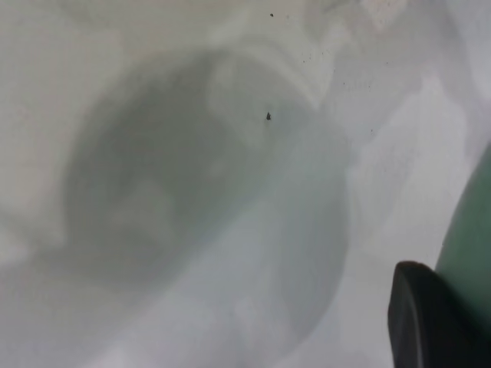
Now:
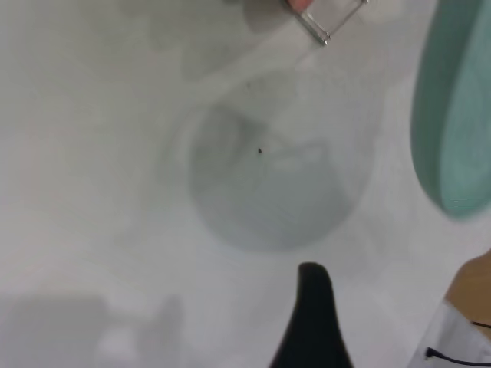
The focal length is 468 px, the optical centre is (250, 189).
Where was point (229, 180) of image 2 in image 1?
[226, 148]
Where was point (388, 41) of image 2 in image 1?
[418, 21]
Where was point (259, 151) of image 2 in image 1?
[268, 117]
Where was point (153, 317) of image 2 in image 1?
[76, 352]
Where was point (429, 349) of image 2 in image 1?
out of view
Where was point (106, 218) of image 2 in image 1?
[25, 167]
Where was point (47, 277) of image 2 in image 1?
out of view
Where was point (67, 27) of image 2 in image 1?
out of view
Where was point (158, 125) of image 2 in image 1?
[143, 30]
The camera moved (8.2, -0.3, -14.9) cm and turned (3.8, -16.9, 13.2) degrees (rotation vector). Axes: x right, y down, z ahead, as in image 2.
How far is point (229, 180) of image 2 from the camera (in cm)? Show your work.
Match in image 1: (226, 148)
Lens distortion: small
Without the rotation = (226, 148) rotated by (-3.8, 16.9, -13.2) degrees = (360, 169)
Disparity in x = 360 - 229 = 131 px
Pixels from centre = 360 - 250 = 110 px
Depth = (focal length * move right - pixels from centre * move ahead) / disparity = (468 * 8.2 - 110 * (-14.9)) / 131 = (3837.6 - (-1639)) / 131 = 5476.6 / 131 = 41.8 cm
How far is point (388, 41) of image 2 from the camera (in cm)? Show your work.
Match in image 1: (418, 21)
Lens distortion: small
Without the rotation = (418, 21) rotated by (-3.8, 16.9, -13.2) degrees = (541, -22)
Disparity in x = 541 - 388 = 153 px
Pixels from centre = 541 - 250 = 291 px
Depth = (focal length * move right - pixels from centre * move ahead) / disparity = (468 * 8.2 - 291 * (-14.9)) / 153 = (3837.6 - (-4335.9)) / 153 = 8173.5 / 153 = 53.4 cm
